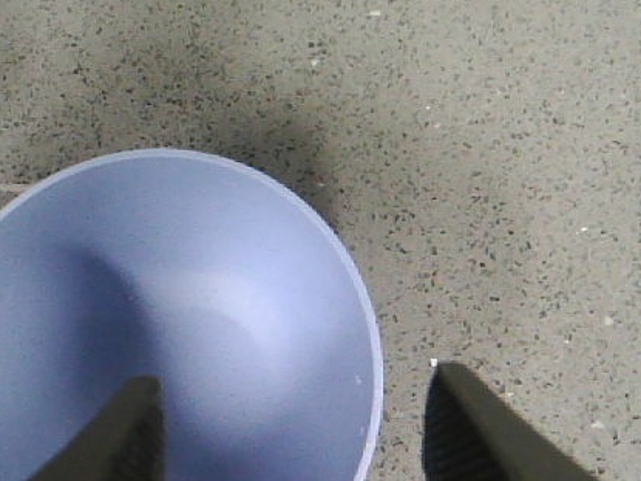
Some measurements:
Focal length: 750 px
Q1. If I wanted my jaws lined up with the light blue bowl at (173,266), how far would I slide sideways?
A1. Left: 4.7 cm

Q2. How far forward, along the gripper's axis, is the light blue bowl from the tips of the jaws?
A2. Roughly 17.4 cm

